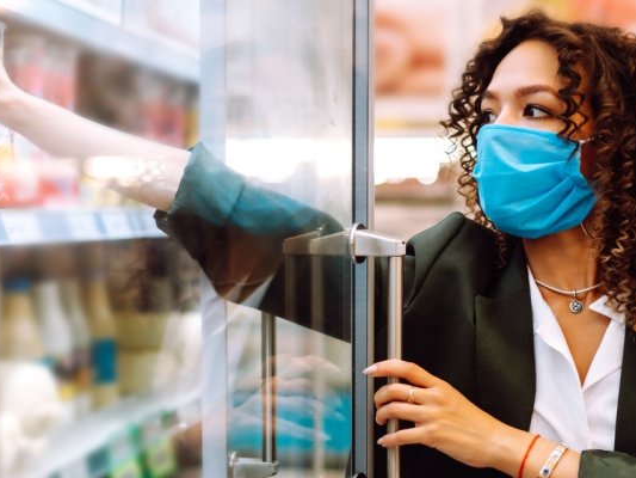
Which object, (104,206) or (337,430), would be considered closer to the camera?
(104,206)

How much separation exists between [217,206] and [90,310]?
27cm

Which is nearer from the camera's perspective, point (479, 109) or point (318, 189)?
point (318, 189)

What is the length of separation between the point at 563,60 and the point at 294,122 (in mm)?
492

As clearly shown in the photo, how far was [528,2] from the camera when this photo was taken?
4.11 meters

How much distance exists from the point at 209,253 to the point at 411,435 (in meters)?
0.49

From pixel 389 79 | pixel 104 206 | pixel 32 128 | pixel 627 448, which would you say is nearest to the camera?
pixel 32 128

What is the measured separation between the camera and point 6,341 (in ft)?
1.78

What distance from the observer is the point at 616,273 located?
4.65ft

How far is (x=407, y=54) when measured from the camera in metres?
4.20

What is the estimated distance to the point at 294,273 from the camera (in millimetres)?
1063

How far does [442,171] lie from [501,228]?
2882 mm

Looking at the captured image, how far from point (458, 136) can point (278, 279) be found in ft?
2.24

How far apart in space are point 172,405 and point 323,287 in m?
0.38

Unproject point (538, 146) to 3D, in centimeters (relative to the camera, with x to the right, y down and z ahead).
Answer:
(30, -13, 137)

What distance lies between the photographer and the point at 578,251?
149 cm

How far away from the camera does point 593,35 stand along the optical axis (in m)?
1.42

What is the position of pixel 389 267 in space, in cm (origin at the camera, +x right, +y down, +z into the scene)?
(9, 3, 121)

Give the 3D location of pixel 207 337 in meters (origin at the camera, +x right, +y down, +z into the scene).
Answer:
(-0.09, 0.08, 0.86)

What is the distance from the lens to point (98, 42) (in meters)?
0.64

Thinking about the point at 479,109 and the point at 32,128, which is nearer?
the point at 32,128

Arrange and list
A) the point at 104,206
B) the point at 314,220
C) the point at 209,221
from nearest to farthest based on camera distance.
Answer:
the point at 104,206, the point at 209,221, the point at 314,220

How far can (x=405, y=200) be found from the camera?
14.3 feet
